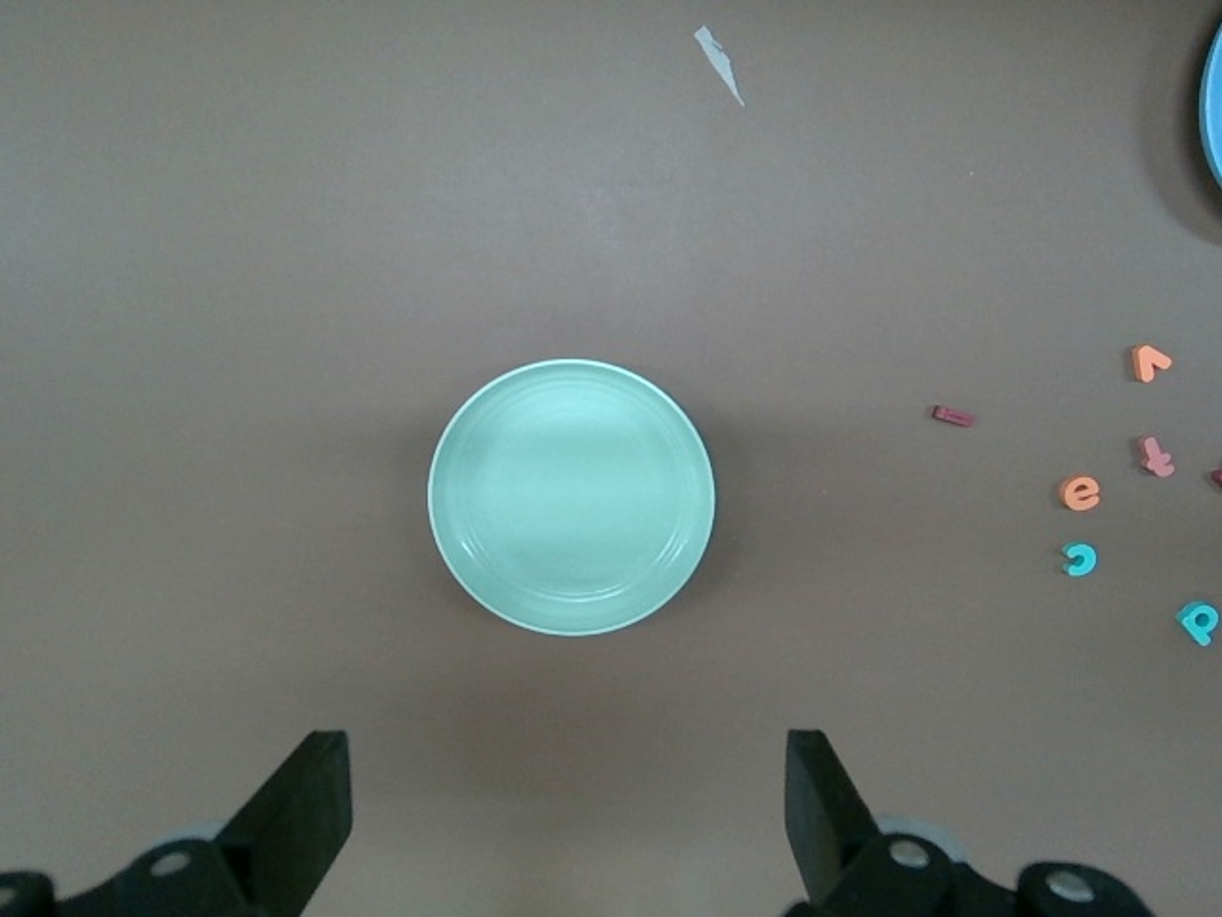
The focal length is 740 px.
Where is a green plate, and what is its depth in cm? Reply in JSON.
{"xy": [569, 478], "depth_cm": 52.4}
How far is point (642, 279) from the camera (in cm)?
50.2
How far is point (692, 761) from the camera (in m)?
0.582
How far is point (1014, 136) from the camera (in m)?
0.484
